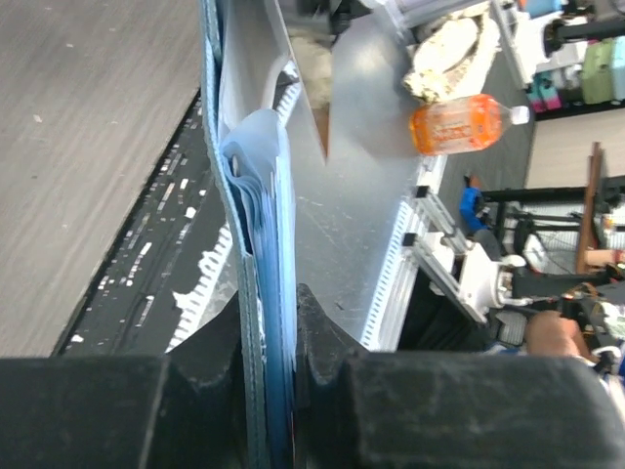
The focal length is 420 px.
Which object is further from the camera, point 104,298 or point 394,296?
point 394,296

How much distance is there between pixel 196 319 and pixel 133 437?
1.560 ft

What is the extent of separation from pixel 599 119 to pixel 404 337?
4857 mm

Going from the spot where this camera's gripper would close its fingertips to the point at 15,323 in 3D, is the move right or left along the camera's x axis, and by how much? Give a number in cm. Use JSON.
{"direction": "left", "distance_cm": 24.2}

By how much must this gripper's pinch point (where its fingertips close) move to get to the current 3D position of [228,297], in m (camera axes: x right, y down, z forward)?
(-0.091, 0.060, 0.371)

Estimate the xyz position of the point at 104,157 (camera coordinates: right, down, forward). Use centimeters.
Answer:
(-20.6, -7.6, 40.1)

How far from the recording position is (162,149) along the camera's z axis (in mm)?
452

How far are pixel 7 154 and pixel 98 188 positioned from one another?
0.081m

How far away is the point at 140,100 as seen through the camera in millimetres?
430

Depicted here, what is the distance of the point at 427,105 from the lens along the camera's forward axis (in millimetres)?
888

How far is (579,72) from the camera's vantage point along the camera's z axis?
464.3 centimetres

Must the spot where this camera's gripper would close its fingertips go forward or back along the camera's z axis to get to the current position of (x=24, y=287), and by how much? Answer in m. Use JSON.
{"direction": "forward", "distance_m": 0.199}

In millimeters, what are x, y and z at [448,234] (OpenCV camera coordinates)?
(307, 1, 988)

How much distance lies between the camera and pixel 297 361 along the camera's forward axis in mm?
82

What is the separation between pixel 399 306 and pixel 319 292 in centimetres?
25.3

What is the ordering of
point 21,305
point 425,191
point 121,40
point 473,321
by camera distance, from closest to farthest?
point 21,305
point 121,40
point 425,191
point 473,321

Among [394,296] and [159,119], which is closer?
[159,119]

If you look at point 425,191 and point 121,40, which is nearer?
point 121,40

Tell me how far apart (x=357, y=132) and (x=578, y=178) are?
4.650 meters

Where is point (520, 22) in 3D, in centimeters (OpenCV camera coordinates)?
(64.3, -65.9, 136.3)

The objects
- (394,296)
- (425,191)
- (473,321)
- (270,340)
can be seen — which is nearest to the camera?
(270,340)

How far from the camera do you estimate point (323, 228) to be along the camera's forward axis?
665 mm

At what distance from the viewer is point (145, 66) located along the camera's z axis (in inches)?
17.13

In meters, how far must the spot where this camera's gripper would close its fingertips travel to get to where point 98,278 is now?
0.318

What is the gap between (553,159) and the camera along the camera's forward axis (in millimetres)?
4822

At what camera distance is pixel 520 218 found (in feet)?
13.627

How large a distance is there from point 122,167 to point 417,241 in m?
0.604
